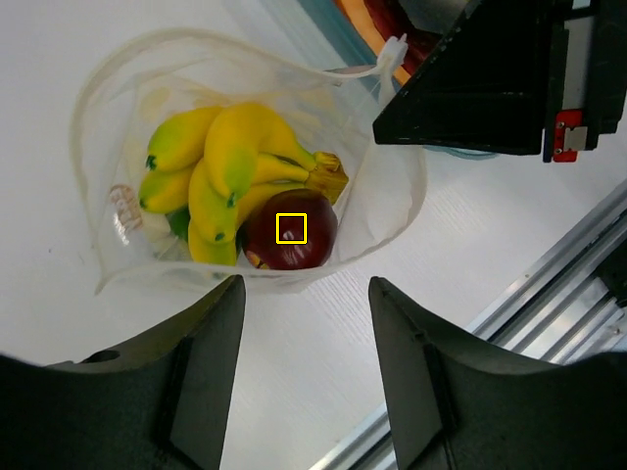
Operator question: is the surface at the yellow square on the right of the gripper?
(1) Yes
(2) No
2
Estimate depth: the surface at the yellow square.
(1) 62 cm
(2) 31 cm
2
